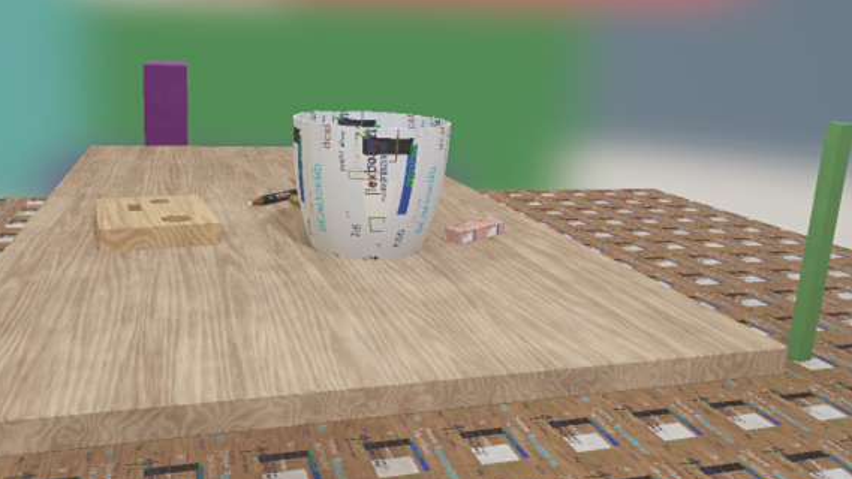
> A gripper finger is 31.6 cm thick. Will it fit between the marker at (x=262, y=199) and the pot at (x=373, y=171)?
nope
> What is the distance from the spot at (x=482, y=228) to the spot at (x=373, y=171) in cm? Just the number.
24.0
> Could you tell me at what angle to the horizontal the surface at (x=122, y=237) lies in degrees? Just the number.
90
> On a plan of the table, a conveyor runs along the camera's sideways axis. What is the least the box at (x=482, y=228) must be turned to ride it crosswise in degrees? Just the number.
41
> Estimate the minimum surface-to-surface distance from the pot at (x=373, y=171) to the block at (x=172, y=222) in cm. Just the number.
10.4
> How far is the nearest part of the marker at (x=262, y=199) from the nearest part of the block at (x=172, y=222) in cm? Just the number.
7.9
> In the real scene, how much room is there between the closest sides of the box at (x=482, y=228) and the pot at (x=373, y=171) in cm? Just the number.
3.2
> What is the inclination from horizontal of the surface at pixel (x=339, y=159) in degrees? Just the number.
87
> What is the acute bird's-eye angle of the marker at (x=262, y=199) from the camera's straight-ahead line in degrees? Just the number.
28
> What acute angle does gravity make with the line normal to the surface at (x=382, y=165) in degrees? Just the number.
87
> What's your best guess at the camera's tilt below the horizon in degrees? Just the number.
16
